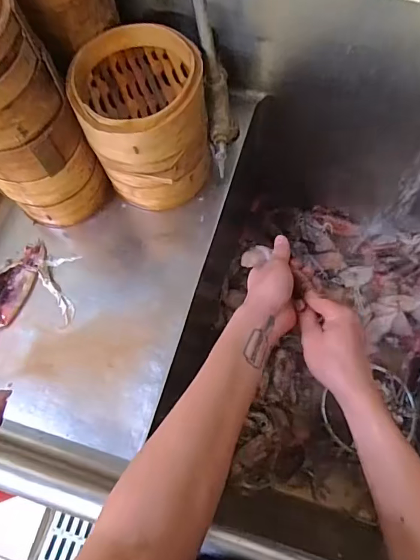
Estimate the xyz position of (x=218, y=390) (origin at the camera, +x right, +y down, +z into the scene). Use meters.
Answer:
(0.008, 0.104, 0.398)

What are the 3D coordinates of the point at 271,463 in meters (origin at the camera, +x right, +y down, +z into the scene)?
(0.117, 0.347, 0.803)

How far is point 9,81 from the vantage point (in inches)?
16.44

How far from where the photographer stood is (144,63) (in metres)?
0.543

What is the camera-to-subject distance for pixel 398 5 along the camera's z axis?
537 millimetres

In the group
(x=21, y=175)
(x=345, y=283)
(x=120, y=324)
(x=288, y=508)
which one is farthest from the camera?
(x=345, y=283)

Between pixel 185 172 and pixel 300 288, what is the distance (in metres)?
0.222

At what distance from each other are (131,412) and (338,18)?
0.597 meters

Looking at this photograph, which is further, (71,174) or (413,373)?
(413,373)

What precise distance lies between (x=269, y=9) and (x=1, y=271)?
0.536 m

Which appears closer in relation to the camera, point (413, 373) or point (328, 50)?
point (328, 50)

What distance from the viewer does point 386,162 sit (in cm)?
97.2

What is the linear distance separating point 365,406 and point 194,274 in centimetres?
29.0

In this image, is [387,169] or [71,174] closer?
[71,174]

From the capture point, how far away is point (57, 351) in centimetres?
58.8

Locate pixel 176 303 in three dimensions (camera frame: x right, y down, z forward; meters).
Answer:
(-0.047, 0.033, 0.593)

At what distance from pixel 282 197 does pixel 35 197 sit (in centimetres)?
51.7

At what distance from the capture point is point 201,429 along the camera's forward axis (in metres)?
0.369

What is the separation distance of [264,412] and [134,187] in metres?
0.507

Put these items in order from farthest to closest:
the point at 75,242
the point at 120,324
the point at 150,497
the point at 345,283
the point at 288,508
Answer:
1. the point at 345,283
2. the point at 288,508
3. the point at 75,242
4. the point at 120,324
5. the point at 150,497

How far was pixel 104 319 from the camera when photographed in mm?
600

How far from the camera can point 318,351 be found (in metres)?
0.462

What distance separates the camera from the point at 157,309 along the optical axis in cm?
59.3
